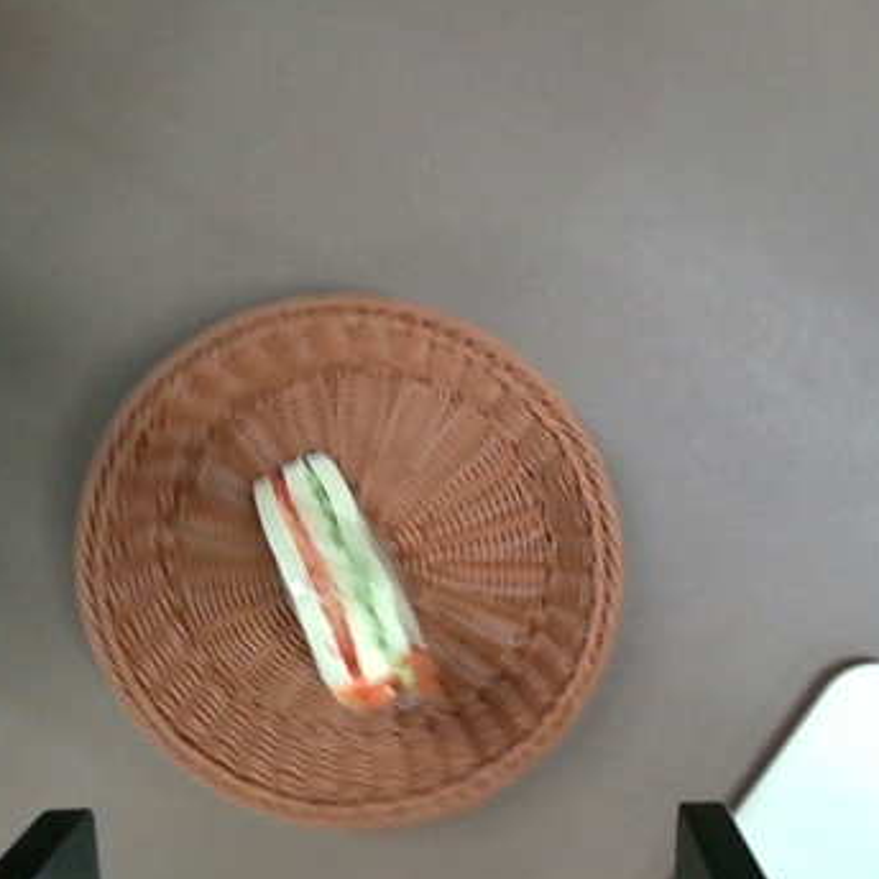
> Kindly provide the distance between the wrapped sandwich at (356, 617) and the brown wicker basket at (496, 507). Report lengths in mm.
122
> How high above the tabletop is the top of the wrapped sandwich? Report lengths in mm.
129
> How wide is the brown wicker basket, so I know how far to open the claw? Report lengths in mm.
293
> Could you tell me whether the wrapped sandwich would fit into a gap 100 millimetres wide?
yes
